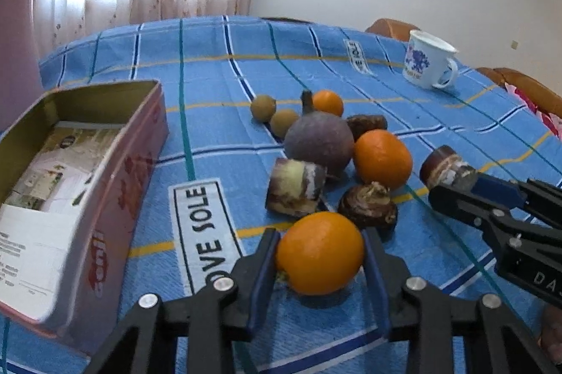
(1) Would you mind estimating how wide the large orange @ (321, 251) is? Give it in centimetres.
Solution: about 3.6 cm
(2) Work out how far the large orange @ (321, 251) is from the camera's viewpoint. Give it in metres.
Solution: about 0.095 m
